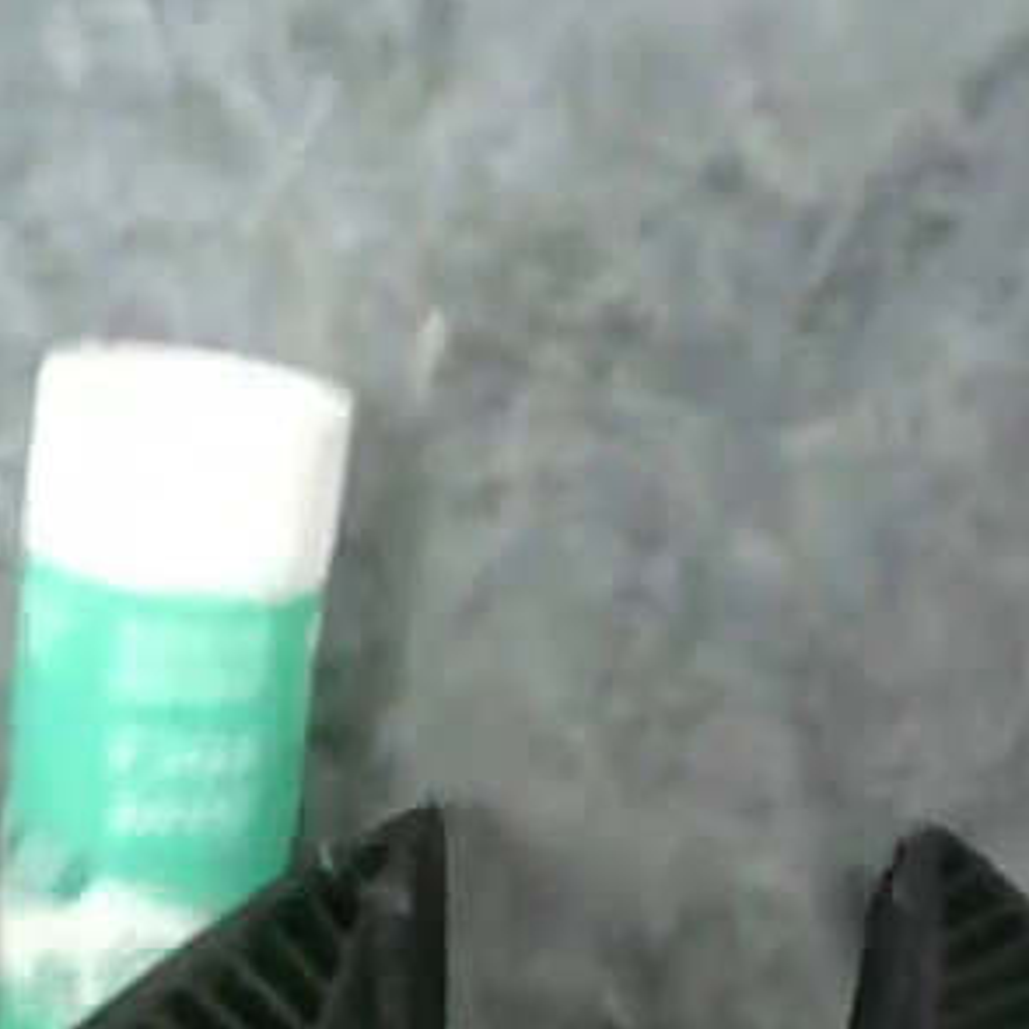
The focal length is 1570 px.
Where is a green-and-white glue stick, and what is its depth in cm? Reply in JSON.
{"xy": [183, 488], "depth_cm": 11.5}
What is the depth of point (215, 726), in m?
0.121
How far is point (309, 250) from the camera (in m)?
0.124
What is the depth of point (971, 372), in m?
0.127
